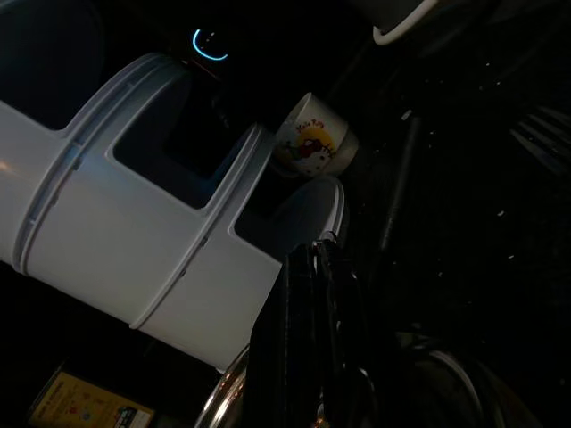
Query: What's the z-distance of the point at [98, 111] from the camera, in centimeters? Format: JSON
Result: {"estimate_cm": 25.8}
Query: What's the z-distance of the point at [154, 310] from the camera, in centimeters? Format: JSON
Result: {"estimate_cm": 29.1}
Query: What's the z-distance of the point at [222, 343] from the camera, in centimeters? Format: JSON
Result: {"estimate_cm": 30.5}
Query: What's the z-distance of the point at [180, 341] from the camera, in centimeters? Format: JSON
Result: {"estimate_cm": 31.8}
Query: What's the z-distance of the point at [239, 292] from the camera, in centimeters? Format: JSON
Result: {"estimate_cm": 28.4}
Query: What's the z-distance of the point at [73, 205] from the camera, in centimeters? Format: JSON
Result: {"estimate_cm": 25.2}
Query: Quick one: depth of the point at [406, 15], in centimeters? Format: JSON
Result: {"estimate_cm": 36.6}
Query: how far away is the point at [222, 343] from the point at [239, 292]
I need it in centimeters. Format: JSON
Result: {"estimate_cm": 5.6}
